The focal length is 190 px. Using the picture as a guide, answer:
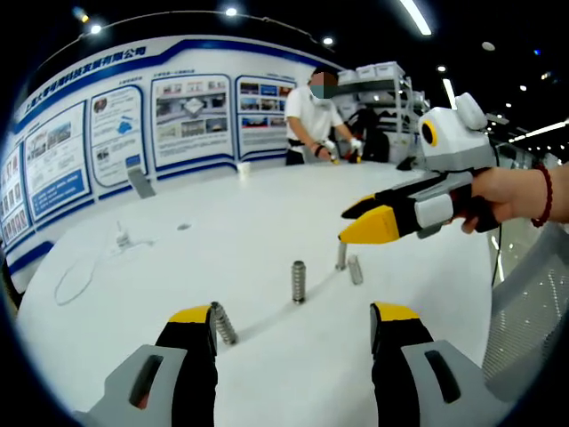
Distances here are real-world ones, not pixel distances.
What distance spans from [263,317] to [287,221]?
0.268 m

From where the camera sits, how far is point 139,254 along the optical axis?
308 millimetres

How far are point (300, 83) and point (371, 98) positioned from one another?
1.509 metres

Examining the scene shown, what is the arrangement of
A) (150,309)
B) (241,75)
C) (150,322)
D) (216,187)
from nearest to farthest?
(150,322), (150,309), (216,187), (241,75)

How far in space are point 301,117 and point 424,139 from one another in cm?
140.1

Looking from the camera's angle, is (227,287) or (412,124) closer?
(227,287)

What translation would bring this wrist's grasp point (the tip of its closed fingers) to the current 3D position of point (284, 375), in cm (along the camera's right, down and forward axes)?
(-0.8, 8.3, 1.0)

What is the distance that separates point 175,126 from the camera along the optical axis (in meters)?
1.590

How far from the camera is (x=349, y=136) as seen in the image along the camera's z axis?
149.1 cm

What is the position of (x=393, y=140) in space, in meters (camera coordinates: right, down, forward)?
(1.376, -1.033, 2.069)

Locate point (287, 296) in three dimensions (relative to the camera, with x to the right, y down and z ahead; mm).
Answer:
(-2, 99, 223)

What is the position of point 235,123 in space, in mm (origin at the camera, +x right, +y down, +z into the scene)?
(-657, -1151, 2014)

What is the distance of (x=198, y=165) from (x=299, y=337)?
216.9cm

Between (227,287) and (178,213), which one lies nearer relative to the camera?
(227,287)

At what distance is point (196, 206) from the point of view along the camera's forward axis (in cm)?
57.6

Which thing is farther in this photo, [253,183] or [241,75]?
[241,75]

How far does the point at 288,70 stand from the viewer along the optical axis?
215.2 centimetres

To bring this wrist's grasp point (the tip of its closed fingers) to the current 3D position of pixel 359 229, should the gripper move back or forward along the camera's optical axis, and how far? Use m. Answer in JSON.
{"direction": "forward", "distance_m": 0.031}

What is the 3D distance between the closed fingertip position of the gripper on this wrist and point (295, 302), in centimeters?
10.8

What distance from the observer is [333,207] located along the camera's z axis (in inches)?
19.97

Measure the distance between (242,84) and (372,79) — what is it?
5.217ft

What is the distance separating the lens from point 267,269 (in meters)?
0.278

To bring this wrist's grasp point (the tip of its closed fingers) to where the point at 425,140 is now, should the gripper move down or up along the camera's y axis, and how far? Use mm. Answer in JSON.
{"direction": "up", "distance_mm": 142}

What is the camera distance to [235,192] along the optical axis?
0.703 m

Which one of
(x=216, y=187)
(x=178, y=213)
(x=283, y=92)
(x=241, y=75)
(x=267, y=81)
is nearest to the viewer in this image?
(x=178, y=213)

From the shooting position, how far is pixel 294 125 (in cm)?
128.7

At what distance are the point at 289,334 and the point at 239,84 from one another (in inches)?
98.71
